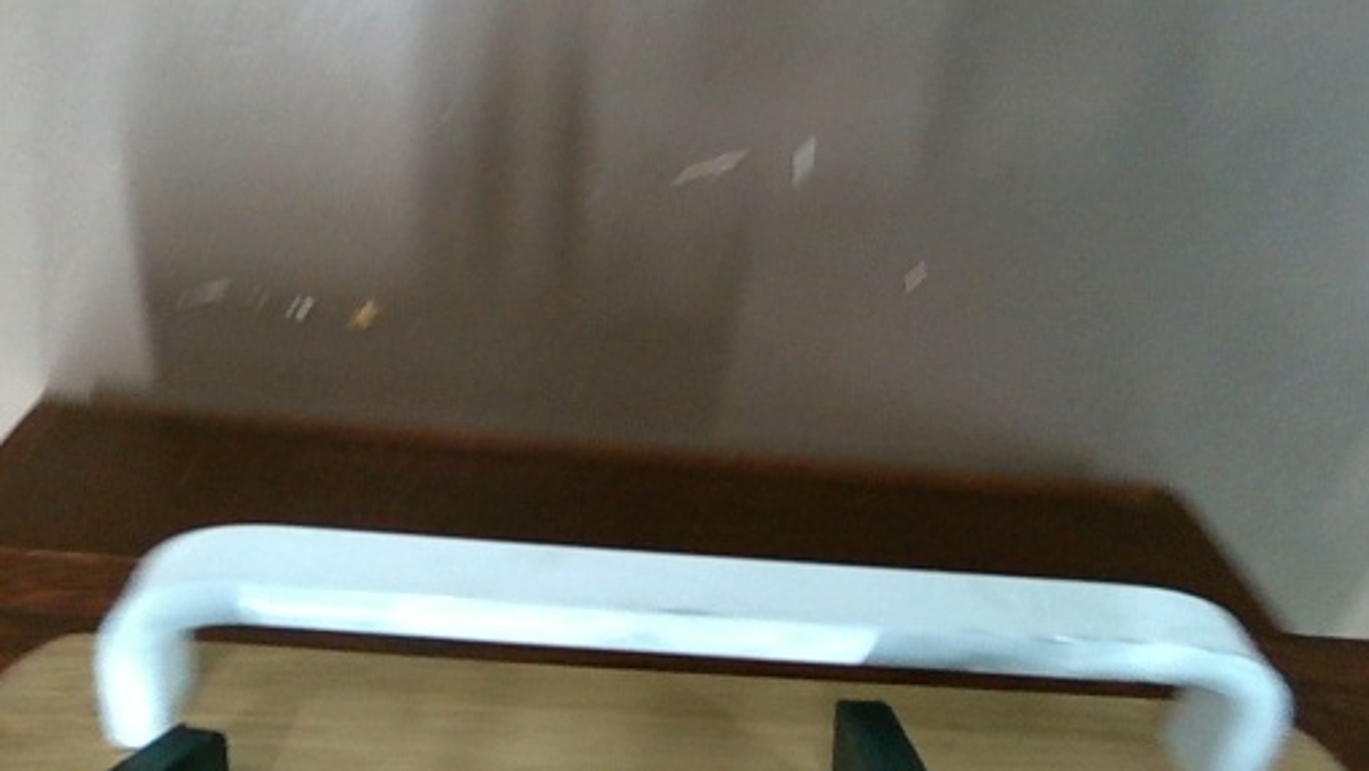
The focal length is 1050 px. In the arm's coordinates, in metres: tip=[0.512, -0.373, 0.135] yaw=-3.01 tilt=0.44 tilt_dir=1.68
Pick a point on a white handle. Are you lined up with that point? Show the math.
White handle: pixel (273, 575)
Going straight down, the gripper lands at: (524, 724)
Gap right in the image ~ -0.030 m
Gap up in the image ~ 0.042 m
Image right, in the arm's axes = (cos(yaw), sin(yaw)) = (cos(-3.01), sin(-3.01)) = (-0.991, -0.131)
Image up, in the arm's axes = (-sin(yaw), cos(yaw)) = (0.131, -0.991)
Move = gap right * image right + gap up * image up = -0.030 * (-0.991, -0.131) + 0.042 * (0.131, -0.991) = (0.035, -0.038) m
Target = tip + move = (0.512, -0.373) + (0.035, -0.038) = (0.547, -0.411) m
Distance to move = sqrt(0.035**2 + (-0.038)**2) = 0.052 m
Lined up (within 0.02 m)? 0.052 >= 0.02, so no
